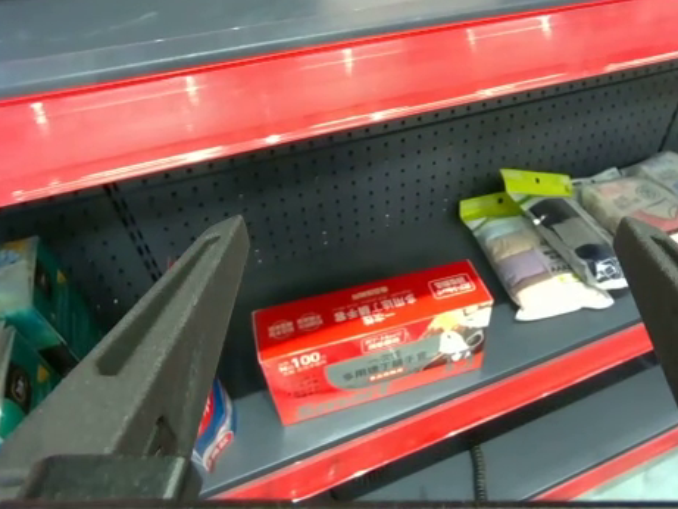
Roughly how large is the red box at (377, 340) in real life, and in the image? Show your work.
Actual span ≈ 23.5 cm
Opposite edges: (263, 370), (488, 313)
Span in pixels = √((488 - 263)² + (370 - 313)²) = 232 px
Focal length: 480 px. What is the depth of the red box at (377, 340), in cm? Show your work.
Distance = focal length × actual span / span in pixels = 480 × 23.5 / 232 = 48.6 cm
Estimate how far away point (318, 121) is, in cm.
23.7
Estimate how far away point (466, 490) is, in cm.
86.1
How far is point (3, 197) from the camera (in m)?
0.201
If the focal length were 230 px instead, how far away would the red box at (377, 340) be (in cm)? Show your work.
Distance = focal length × actual span / span in pixels = 230 × 23.5 / 232 = 23.3 cm
